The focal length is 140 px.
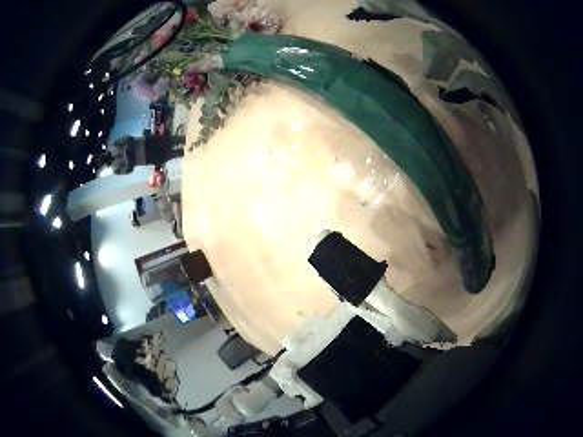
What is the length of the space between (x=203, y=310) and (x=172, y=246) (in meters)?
3.504

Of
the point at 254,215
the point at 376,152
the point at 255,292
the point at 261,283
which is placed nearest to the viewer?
the point at 376,152

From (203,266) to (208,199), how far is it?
302mm

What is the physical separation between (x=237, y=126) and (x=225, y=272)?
0.342 meters

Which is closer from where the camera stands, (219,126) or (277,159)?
(277,159)

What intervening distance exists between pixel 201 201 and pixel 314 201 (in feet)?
1.015

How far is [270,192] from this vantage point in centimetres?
14.6

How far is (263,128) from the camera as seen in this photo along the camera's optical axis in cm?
13.0

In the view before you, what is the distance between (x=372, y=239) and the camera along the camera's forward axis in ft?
0.303

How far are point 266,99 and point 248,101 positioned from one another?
0.109 feet

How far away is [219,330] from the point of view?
6.146 feet

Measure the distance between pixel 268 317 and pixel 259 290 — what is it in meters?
0.084

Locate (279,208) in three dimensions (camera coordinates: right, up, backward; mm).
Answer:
(-9, 7, -144)

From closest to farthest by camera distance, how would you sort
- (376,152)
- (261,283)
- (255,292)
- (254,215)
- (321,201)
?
(376,152) → (321,201) → (254,215) → (261,283) → (255,292)

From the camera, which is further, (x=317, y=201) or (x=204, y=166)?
(x=204, y=166)

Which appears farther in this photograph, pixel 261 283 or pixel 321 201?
pixel 261 283

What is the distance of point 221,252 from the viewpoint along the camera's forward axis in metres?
0.303

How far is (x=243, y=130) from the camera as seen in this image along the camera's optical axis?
5.89 inches

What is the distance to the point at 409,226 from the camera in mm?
74

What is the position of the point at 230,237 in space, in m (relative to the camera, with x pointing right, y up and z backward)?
(-0.107, -0.042, -0.244)

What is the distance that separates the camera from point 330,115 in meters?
0.087

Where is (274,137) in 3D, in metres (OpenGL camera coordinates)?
(-0.013, 0.077, -0.124)

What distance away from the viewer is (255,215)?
0.174 metres
